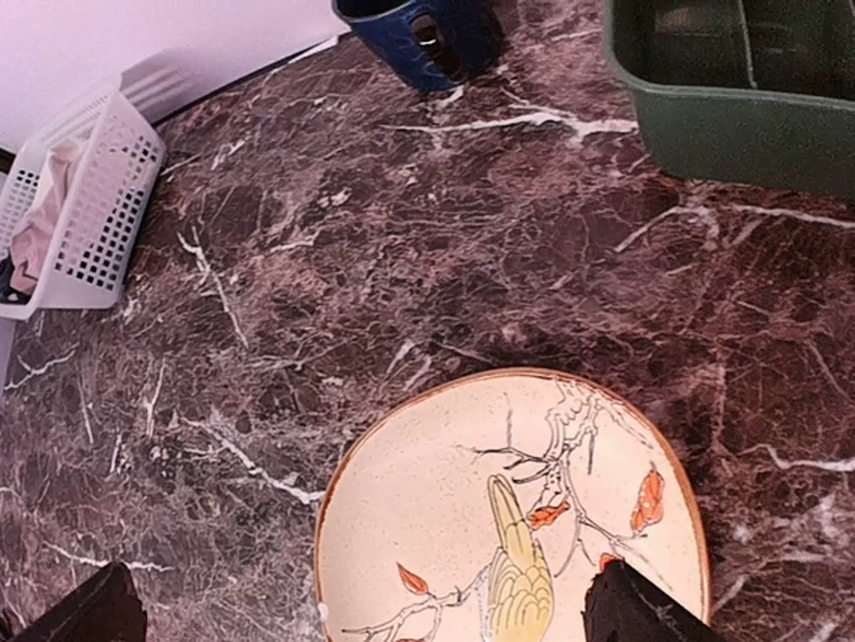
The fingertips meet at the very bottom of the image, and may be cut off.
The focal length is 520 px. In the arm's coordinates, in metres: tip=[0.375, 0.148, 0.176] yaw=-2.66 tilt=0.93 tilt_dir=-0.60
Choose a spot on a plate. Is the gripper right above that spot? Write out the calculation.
Plate: at (474, 514)
Where the gripper would land: (540, 565)
Gap right in the image ≈ -0.032 m
Gap up in the image ≈ 0.027 m
Image right, in the arm's axes = (cos(yaw), sin(yaw)) = (cos(-2.66), sin(-2.66)) = (-0.886, -0.463)
Image up, in the arm's axes = (-sin(yaw), cos(yaw)) = (0.463, -0.886)
Move = gap right × image right + gap up × image up = -0.032 × (-0.886, -0.463) + 0.027 × (0.463, -0.886) = (0.041, -0.009) m
Target = tip + move = (0.375, 0.148) + (0.041, -0.009) = (0.416, 0.139) m
Length of the move = √(0.041² + (-0.009)²) = 0.042 m
Lined up (within 0.02 m)? 0.042 ≥ 0.02, so no
